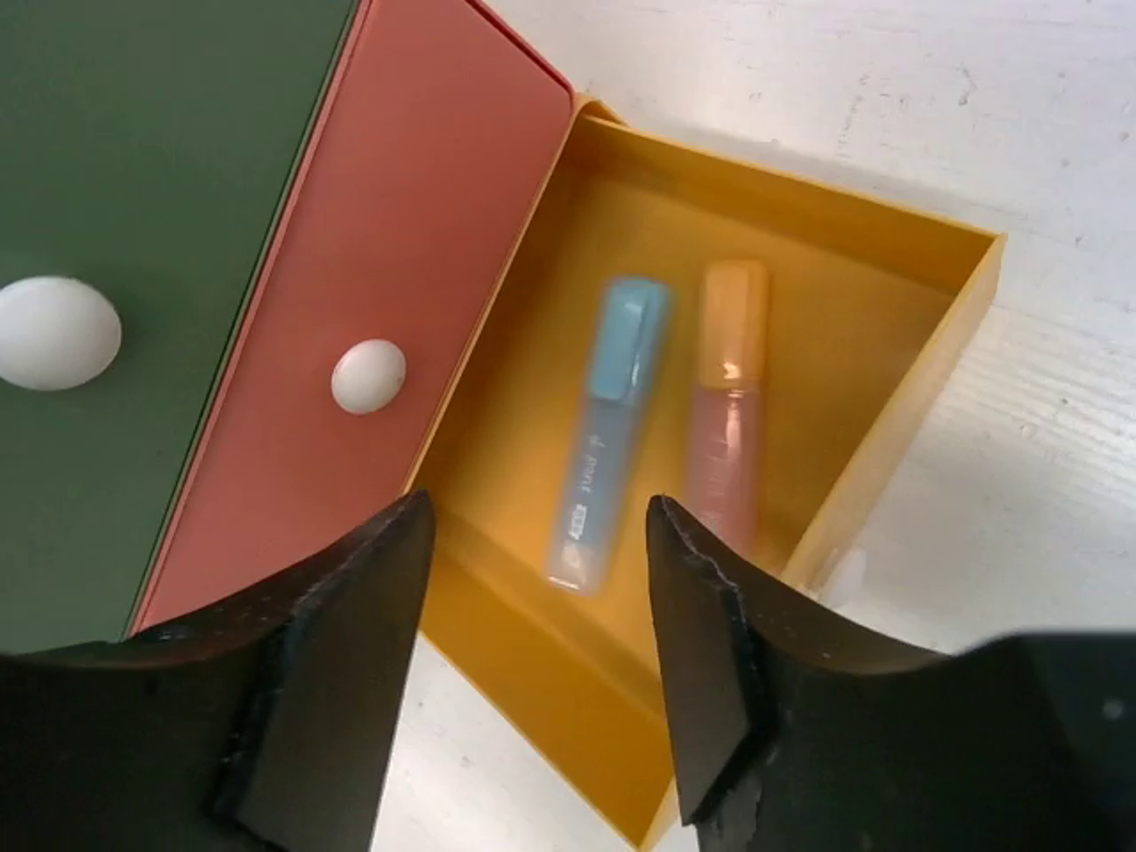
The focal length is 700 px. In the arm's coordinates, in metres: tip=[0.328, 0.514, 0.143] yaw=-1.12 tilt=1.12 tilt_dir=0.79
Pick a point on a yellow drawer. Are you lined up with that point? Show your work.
Yellow drawer: pixel (881, 284)
Where the gripper would land if it went straight down: (736, 517)
Error right in the image ≈ 0.052 m
Error up in the image ≈ 0.073 m
Image right, in the arm's axes = (cos(yaw), sin(yaw)) = (cos(-1.12), sin(-1.12)) = (0.436, -0.900)
Image up, in the arm's axes = (-sin(yaw), cos(yaw)) = (0.900, 0.436)
Move = error right × image right + error up × image up = 0.052 × (0.436, -0.900) + 0.073 × (0.900, 0.436) = (0.088, -0.015) m
Goal = tip + move = (0.328, 0.514) + (0.088, -0.015) = (0.416, 0.499) m
Distance to move = √(0.088² + (-0.015)²) = 0.089 m
Lined up (within 0.02 m)? 0.089 ≥ 0.02, so no
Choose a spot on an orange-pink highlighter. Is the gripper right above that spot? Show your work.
Orange-pink highlighter: pixel (723, 460)
Where the gripper would land if it went straight down: (736, 517)
Error right in the image ≈ 0.002 m
Error up in the image ≈ 0.019 m
Image right, in the arm's axes = (cos(yaw), sin(yaw)) = (cos(-1.12), sin(-1.12)) = (0.436, -0.900)
Image up, in the arm's axes = (-sin(yaw), cos(yaw)) = (0.900, 0.436)
Move = error right × image right + error up × image up = 0.002 × (0.436, -0.900) + 0.019 × (0.900, 0.436) = (0.018, 0.006) m
Goal = tip + move = (0.328, 0.514) + (0.018, 0.006) = (0.346, 0.520) m
Distance to move = √(0.018² + 0.006²) = 0.019 m
Lined up (within 0.02 m)? 0.019 < 0.02, so yes
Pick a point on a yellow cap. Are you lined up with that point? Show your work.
Yellow cap: pixel (735, 284)
Where the gripper would land if it went straight down: (736, 517)
Error right in the image ≈ 0.011 m
Error up in the image ≈ 0.076 m
Image right, in the arm's axes = (cos(yaw), sin(yaw)) = (cos(-1.12), sin(-1.12)) = (0.436, -0.900)
Image up, in the arm's axes = (-sin(yaw), cos(yaw)) = (0.900, 0.436)
Move = error right × image right + error up × image up = 0.011 × (0.436, -0.900) + 0.076 × (0.900, 0.436) = (0.073, 0.023) m
Goal = tip + move = (0.328, 0.514) + (0.073, 0.023) = (0.401, 0.537) m
Distance to move = √(0.073² + 0.023²) = 0.077 m
Lined up (within 0.02 m)? 0.077 ≥ 0.02, so no
